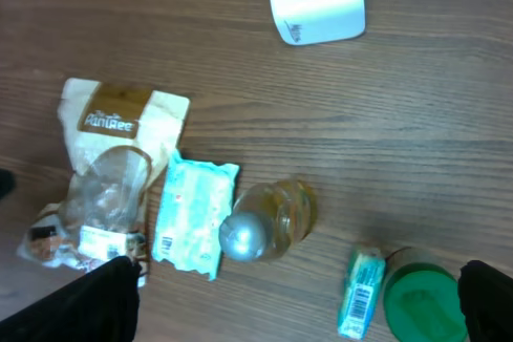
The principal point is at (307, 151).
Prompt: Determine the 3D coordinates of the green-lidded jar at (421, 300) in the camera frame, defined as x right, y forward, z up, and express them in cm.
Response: (8.9, 26.5, -11.7)

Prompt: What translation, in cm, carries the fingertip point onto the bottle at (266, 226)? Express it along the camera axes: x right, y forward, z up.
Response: (-2.6, 12.5, -1.3)

